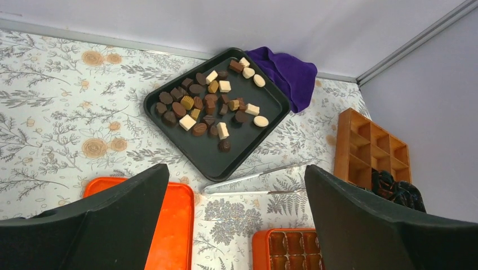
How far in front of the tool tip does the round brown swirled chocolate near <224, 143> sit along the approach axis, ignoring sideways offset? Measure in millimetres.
About 258 mm
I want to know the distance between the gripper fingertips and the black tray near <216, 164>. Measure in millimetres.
About 390 mm
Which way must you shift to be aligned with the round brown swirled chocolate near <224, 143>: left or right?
Left
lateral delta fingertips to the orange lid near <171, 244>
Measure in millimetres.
120 mm left
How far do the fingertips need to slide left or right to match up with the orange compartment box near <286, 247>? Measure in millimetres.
94 mm right
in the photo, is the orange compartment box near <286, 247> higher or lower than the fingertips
Lower
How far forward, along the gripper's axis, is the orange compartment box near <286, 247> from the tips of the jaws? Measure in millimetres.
About 60 mm
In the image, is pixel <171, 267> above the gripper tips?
No
